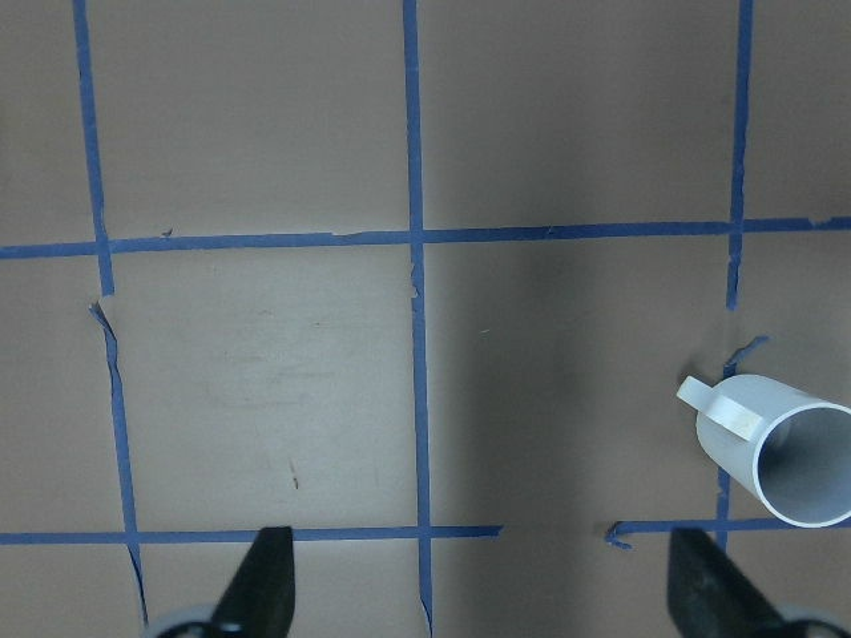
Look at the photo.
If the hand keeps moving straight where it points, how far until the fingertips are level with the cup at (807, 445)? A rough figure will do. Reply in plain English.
The forward distance from the fingertips along the gripper's axis to the cup at (807, 445) is 11 inches.

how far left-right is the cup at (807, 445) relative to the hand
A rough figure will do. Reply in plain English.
In the left-right direction, the cup at (807, 445) is displaced from the claw by 11 inches right.

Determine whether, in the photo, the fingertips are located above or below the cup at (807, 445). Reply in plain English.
In the photo, the fingertips are below the cup at (807, 445).

